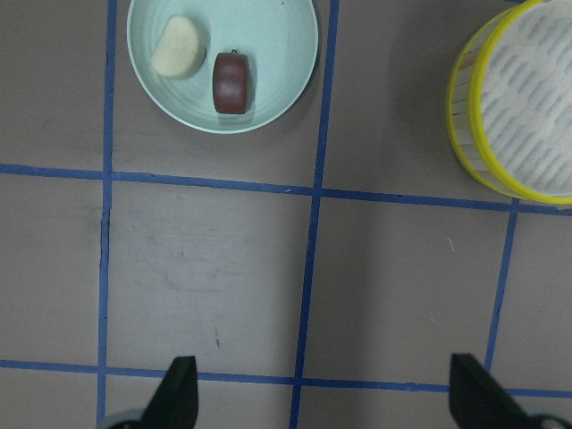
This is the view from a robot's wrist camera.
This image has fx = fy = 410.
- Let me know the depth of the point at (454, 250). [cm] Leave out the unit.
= 50.1
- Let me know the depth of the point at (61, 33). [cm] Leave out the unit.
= 44.8
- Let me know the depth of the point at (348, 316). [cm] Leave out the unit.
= 50.7
